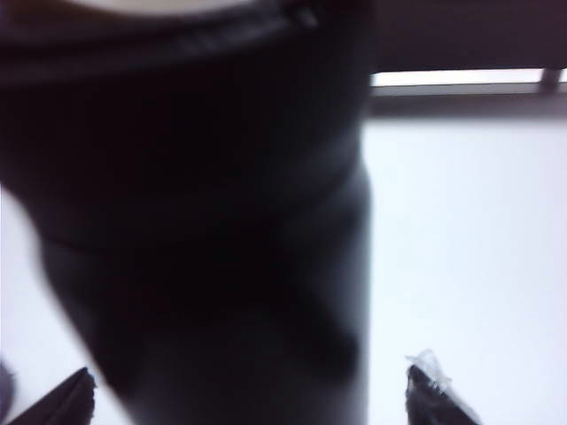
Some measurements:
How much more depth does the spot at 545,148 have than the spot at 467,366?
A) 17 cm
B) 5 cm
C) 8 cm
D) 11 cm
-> A) 17 cm
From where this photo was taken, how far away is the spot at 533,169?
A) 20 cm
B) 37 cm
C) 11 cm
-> B) 37 cm
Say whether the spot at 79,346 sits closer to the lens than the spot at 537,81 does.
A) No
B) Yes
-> B) Yes
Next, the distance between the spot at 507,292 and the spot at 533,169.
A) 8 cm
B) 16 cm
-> B) 16 cm
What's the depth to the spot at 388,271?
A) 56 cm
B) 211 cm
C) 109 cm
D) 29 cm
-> D) 29 cm
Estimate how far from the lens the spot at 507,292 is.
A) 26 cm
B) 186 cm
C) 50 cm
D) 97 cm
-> A) 26 cm
